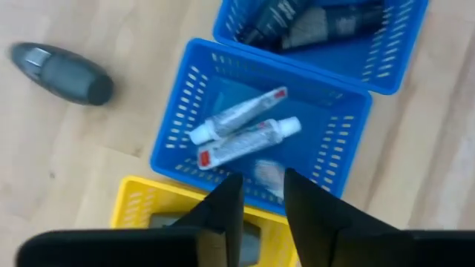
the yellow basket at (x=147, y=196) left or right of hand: left
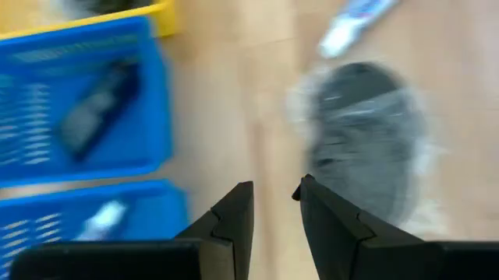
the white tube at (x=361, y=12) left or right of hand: right
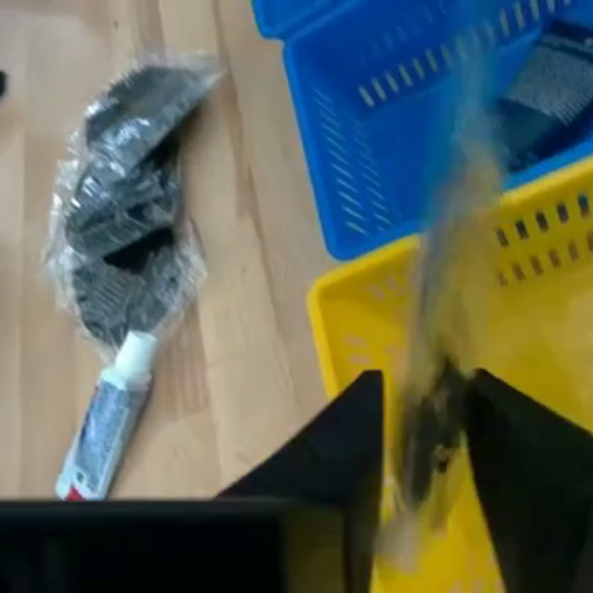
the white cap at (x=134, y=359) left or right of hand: left
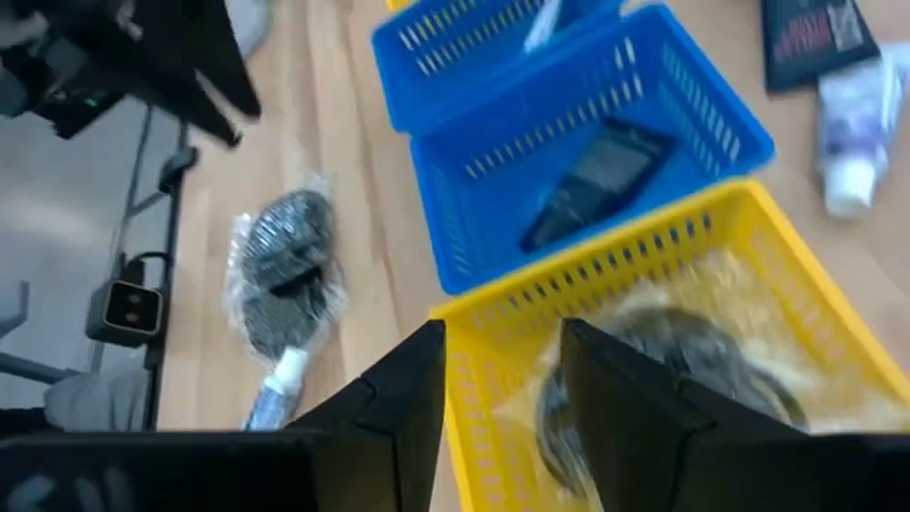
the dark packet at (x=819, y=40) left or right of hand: right
